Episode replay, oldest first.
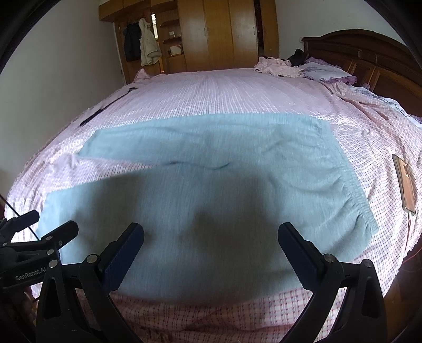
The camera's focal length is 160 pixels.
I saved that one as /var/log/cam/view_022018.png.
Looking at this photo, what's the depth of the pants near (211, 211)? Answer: 0.195 meters
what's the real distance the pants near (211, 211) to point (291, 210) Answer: 0.100 meters
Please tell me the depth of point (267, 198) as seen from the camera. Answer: 0.196 meters
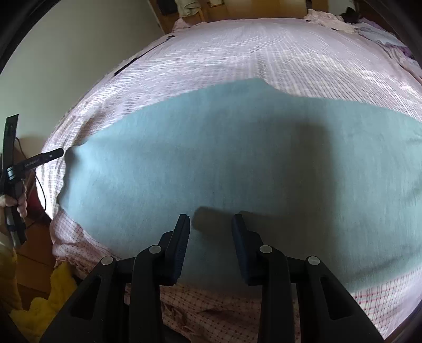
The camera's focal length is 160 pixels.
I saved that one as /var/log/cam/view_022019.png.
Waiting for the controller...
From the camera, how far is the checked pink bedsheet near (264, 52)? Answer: 0.242 meters
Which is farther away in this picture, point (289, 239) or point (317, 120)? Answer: point (317, 120)
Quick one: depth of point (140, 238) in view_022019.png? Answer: 0.143 meters
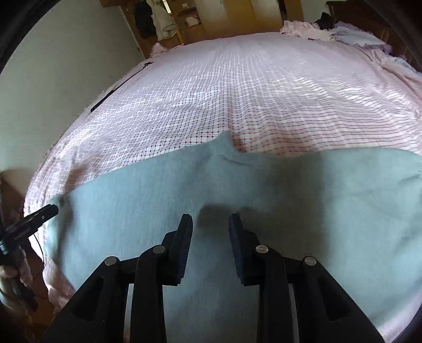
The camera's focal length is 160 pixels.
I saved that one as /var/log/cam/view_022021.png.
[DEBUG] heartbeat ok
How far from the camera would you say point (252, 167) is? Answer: 0.146 meters
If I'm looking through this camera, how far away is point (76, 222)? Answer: 0.180 meters
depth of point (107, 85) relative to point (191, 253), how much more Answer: 1.664 meters
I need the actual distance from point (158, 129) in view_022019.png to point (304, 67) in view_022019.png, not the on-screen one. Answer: 0.251 meters
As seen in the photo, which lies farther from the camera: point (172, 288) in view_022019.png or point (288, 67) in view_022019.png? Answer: point (288, 67) in view_022019.png
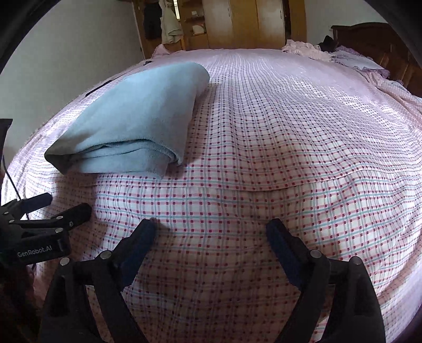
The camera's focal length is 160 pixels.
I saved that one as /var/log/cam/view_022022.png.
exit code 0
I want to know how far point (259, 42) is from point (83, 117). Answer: 2.695 meters
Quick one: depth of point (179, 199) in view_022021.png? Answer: 0.149 meters
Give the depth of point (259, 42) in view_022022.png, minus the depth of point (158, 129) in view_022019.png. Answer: 1.577 meters
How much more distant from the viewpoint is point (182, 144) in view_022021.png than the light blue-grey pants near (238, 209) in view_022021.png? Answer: 0.062 meters
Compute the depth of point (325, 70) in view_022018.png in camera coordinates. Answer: 0.871 meters
